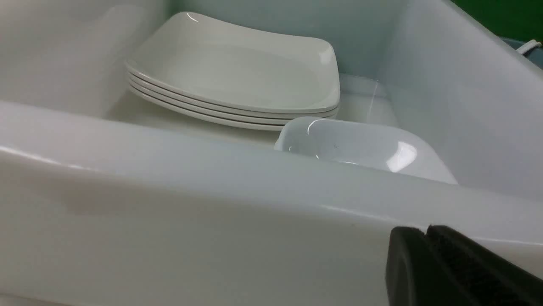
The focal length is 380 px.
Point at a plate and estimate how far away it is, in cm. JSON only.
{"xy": [234, 66], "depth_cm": 46.8}
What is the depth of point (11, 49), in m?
0.276
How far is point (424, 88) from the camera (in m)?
0.423
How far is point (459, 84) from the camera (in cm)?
35.7
